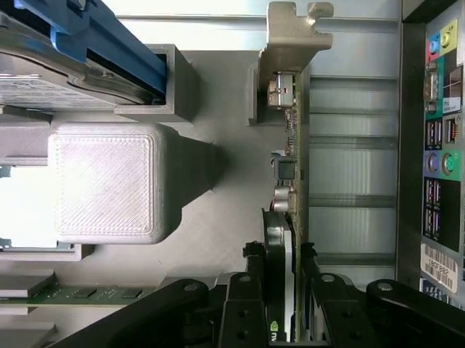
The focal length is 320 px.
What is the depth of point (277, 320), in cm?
13.3
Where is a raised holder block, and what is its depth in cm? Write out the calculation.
Pixel: (103, 187)
Edge pixels: (137, 123), (137, 244)
Size in pixels = 244 - 123 = 121 px
Physical size ≈ 2.8 cm
Distance from the camera = focal length · physical size / size in pixels = 320 · 2.8 / 121 = 7.4 cm
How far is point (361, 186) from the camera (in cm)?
22.0
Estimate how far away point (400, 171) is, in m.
0.202
